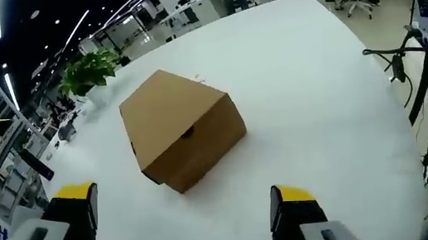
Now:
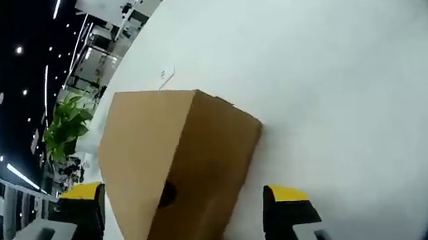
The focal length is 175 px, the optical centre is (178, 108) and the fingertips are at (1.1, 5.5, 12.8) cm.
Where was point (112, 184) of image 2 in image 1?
[132, 125]
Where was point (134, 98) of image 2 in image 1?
[175, 80]
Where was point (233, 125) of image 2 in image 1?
[233, 121]
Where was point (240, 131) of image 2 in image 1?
[234, 126]
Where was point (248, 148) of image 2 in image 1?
[234, 139]
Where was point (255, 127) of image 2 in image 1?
[242, 130]
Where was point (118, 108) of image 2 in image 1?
[157, 81]
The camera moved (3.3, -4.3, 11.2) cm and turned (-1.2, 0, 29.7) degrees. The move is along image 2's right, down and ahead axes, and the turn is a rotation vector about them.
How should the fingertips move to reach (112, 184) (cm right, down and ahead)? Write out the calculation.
In image 1: (132, 125)
Lens distortion: too large to triangulate
Depth by eye ≈ 20.4 cm
Right of the camera ≈ -8.7 cm
Down from the camera ≈ 10.0 cm
From the fingertips = (right, down, depth) - fingertips = (-8.7, 10.0, 20.4) - (1.1, 5.5, 12.8) = (-9.8, 4.5, 7.6) cm
If I closed now, would that point be between the fingertips? no
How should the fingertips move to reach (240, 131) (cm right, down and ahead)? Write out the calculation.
In image 1: (234, 126)
Lens distortion: small
Corrected for the turn = (234, 126) rotated by (1.2, 0, -29.7) degrees = (235, 92)
Disparity in y = 92 - 131 = -39 px
Pixels from centre = 92 - 108 = -16 px
Depth = (focal length * move down - pixels from centre * move ahead) / disparity = (175 * (-4.3) - (-16) * 11.2) / (-39) = (-752.5 - (-179.2)) / (-39) = -573.3 / (-39) = 14.7 cm
Right of the camera ≈ 5.5 cm
Down from the camera ≈ 2.0 cm
From the fingertips = (right, down, depth) - fingertips = (5.5, 2.0, 14.7) - (1.1, 5.5, 12.8) = (4.4, -3.5, 1.9) cm
If I closed now, would that point be between the fingertips? no
